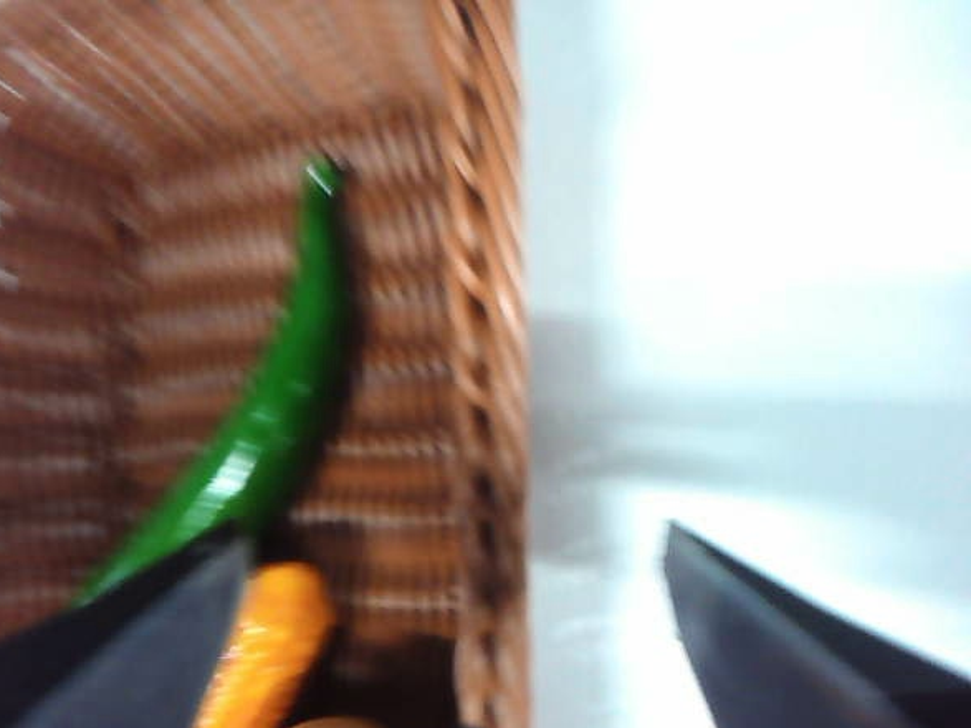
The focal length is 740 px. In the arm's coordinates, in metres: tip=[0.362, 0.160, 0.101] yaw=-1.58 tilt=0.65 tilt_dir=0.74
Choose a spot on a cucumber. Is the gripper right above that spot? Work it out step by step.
Cucumber: at (268, 416)
Where the gripper would land: (477, 534)
Gap right in the image ~ -0.070 m
Gap up in the image ~ 0.024 m
Image right, in the arm's axes = (cos(yaw), sin(yaw)) = (cos(-1.58), sin(-1.58)) = (-0.009, -1.000)
Image up, in the arm's axes = (-sin(yaw), cos(yaw)) = (1.000, -0.009)
Move = gap right * image right + gap up * image up = -0.070 * (-0.009, -1.000) + 0.024 * (1.000, -0.009) = (0.025, 0.070) m
Target = tip + move = (0.362, 0.160) + (0.025, 0.070) = (0.387, 0.230) m
Distance to move = sqrt(0.025**2 + 0.070**2) = 0.074 m
Lined up (within 0.02 m)? 0.074 >= 0.02, so no
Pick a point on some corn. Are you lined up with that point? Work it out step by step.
Corn: at (252, 664)
Where the gripper would land: (477, 534)
Gap right in the image ~ -0.063 m
Gap up in the image ~ -0.035 m
Image right, in the arm's axes = (cos(yaw), sin(yaw)) = (cos(-1.58), sin(-1.58)) = (-0.009, -1.000)
Image up, in the arm's axes = (-sin(yaw), cos(yaw)) = (1.000, -0.009)
Move = gap right * image right + gap up * image up = -0.063 * (-0.009, -1.000) + (-0.035) * (1.000, -0.009) = (-0.034, 0.063) m
Target = tip + move = (0.362, 0.160) + (-0.034, 0.063) = (0.328, 0.223) m
Distance to move = sqrt((-0.034)**2 + 0.063**2) = 0.072 m
Lined up (within 0.02 m)? 0.072 >= 0.02, so no
